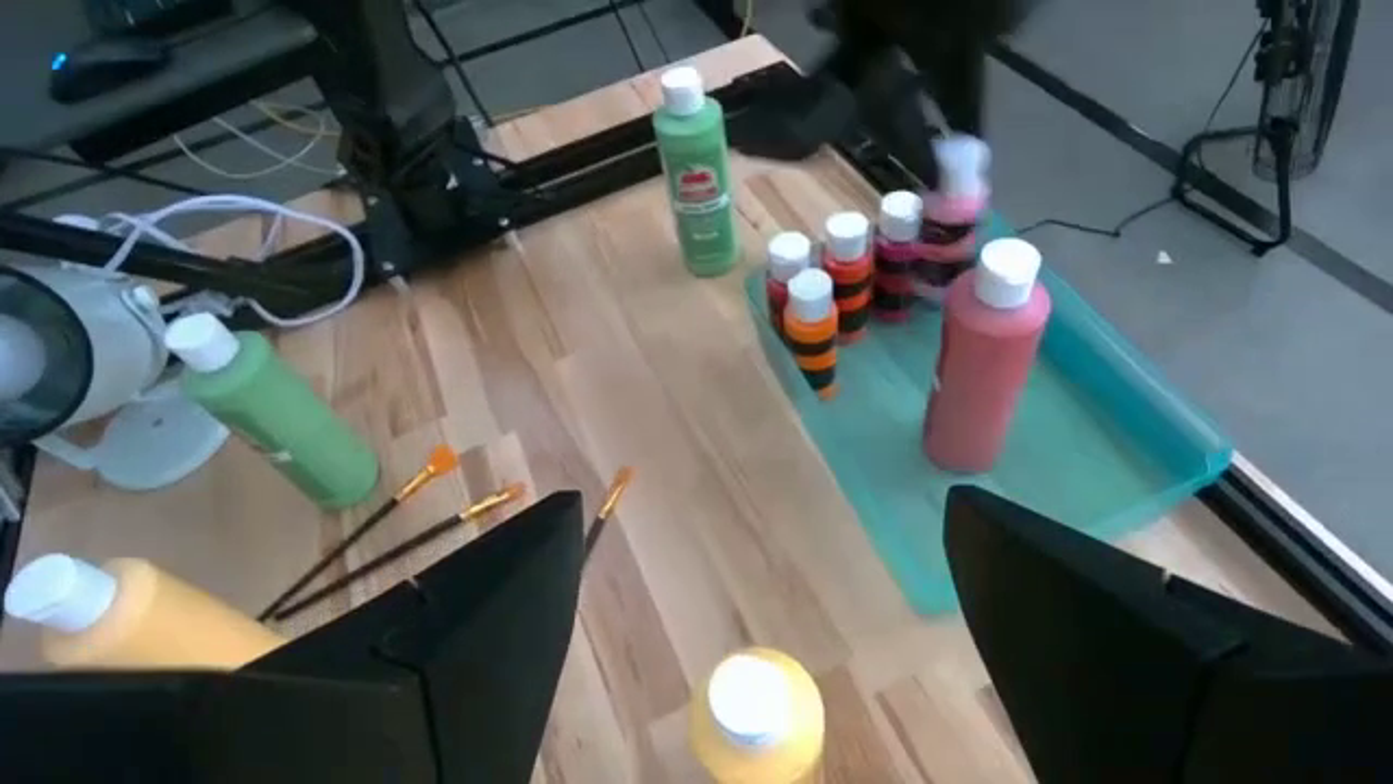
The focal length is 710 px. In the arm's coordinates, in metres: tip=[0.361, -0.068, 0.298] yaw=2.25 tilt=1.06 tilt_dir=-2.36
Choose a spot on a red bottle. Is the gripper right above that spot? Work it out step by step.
Red bottle: at (791, 247)
Going straight down, the gripper lands: below the picture
Gap right in the picture ≈ 0.005 m
Gap up in the picture ≈ 0.303 m
Picture right, in the arm's axes = (cos(yaw), sin(yaw)) = (cos(2.25), sin(2.25)) = (-0.628, 0.778)
Picture up, in the arm's axes = (-sin(yaw), cos(yaw)) = (-0.778, -0.628)
Move = gap right · picture right + gap up · picture up = 0.005 · (-0.628, 0.778) + 0.303 · (-0.778, -0.628) = (-0.239, -0.186) m
Goal = tip + move = (0.361, -0.068) + (-0.239, -0.186) = (0.122, -0.254) m
Distance to move = √((-0.239)² + (-0.186)²) = 0.303 m
Lined up (within 0.02 m)? 0.303 ≥ 0.02, so no
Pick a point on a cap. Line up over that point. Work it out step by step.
Cap: at (59, 595)
Going straight down, the gripper lands: below the picture
Gap right in the picture ≈ -0.311 m
Gap up in the picture ≈ 0.064 m
Picture right, in the arm's axes = (cos(yaw), sin(yaw)) = (cos(2.25), sin(2.25)) = (-0.628, 0.778)
Picture up, in the arm's axes = (-sin(yaw), cos(yaw)) = (-0.778, -0.628)
Move = gap right · picture right + gap up · picture up = -0.311 · (-0.628, 0.778) + 0.064 · (-0.778, -0.628) = (0.146, -0.282) m
Goal = tip + move = (0.361, -0.068) + (0.146, -0.282) = (0.507, -0.350) m
Distance to move = √(0.146² + (-0.282)²) = 0.318 m
Lined up before moving (within 0.02 m)? 0.318 ≥ 0.02, so no
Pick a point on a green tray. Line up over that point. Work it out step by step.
Green tray: at (1115, 449)
Going straight down, the gripper lands: below the picture
Gap right in the picture ≈ 0.191 m
Gap up in the picture ≈ 0.198 m
Picture right, in the arm's axes = (cos(yaw), sin(yaw)) = (cos(2.25), sin(2.25)) = (-0.628, 0.778)
Picture up, in the arm's axes = (-sin(yaw), cos(yaw)) = (-0.778, -0.628)
Move = gap right · picture right + gap up · picture up = 0.191 · (-0.628, 0.778) + 0.198 · (-0.778, -0.628) = (-0.274, 0.024) m
Goal = tip + move = (0.361, -0.068) + (-0.274, 0.024) = (0.087, -0.044) m
Distance to move = √((-0.274)² + 0.024²) = 0.275 m
Lined up before moving (within 0.02 m)? 0.275 ≥ 0.02, so no
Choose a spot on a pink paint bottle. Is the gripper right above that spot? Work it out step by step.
Pink paint bottle: at (954, 205)
Going straight down, the gripper lands: below the picture
Gap right in the picture ≈ 0.092 m
Gap up in the picture ≈ 0.257 m
Picture right, in the arm's axes = (cos(yaw), sin(yaw)) = (cos(2.25), sin(2.25)) = (-0.628, 0.778)
Picture up, in the arm's axes = (-sin(yaw), cos(yaw)) = (-0.778, -0.628)
Move = gap right · picture right + gap up · picture up = 0.092 · (-0.628, 0.778) + 0.257 · (-0.778, -0.628) = (-0.258, -0.090) m
Goal = tip + move = (0.361, -0.068) + (-0.258, -0.090) = (0.103, -0.158) m
Distance to move = √((-0.258)² + (-0.090)²) = 0.273 m
Lined up (within 0.02 m)? 0.273 ≥ 0.02, so no
